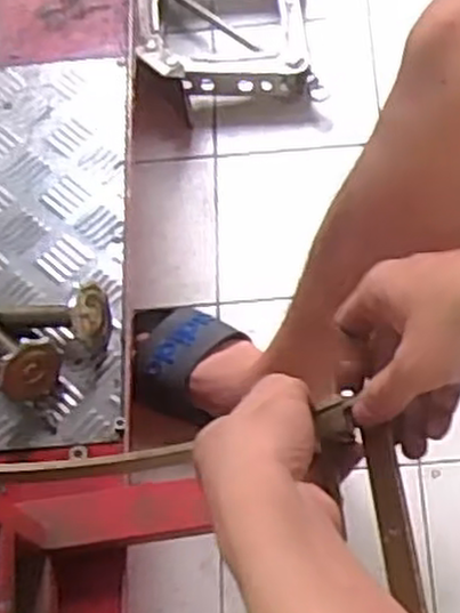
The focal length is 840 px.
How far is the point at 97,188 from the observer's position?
77.9cm

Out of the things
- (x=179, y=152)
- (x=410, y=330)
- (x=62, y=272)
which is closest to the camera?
(x=410, y=330)

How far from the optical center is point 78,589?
60.6 cm

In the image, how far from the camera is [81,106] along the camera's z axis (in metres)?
0.823

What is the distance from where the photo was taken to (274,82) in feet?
3.300

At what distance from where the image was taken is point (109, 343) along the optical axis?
2.310 ft

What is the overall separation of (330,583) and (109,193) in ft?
1.812

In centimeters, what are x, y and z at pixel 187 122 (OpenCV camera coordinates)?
(-4.5, -20.7, 101.3)

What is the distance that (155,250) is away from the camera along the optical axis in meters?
0.953

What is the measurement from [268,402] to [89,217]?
0.452 m

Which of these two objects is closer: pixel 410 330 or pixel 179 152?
pixel 410 330

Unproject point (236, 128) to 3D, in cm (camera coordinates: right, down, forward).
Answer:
(1.1, -20.3, 101.2)

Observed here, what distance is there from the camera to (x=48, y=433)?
2.193ft

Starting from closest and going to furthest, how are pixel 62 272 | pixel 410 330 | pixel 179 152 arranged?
1. pixel 410 330
2. pixel 62 272
3. pixel 179 152

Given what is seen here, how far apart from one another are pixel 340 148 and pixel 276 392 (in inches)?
26.97

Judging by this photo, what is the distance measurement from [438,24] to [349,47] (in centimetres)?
66.5

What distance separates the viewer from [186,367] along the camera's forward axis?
2.652 feet

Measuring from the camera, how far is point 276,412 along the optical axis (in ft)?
1.127

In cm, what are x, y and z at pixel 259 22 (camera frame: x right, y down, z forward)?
(4.0, -34.4, 108.6)

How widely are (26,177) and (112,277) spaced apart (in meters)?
0.130

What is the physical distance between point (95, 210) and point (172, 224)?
20.6 cm
